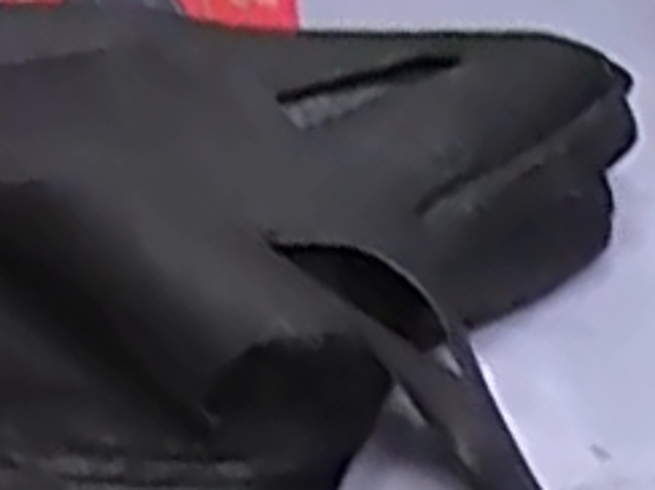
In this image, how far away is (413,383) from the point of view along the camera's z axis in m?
0.46

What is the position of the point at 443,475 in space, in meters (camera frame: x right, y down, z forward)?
(0.035, 0.069, 0.506)

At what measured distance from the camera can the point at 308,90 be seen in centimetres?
55.0

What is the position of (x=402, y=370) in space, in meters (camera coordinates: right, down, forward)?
(0.021, 0.034, 0.459)

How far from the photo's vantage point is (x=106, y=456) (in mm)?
457

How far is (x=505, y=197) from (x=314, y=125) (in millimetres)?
68

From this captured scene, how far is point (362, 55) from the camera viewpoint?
0.57 metres

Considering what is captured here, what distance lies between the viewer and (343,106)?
0.55 m

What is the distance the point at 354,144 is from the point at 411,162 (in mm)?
24

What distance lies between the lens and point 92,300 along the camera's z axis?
1.454 ft

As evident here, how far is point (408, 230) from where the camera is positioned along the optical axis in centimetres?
51.4

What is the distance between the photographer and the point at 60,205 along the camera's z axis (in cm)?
44.8

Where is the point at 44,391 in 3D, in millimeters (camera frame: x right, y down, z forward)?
(-76, 39, 459)

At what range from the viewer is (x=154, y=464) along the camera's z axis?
45.9 cm
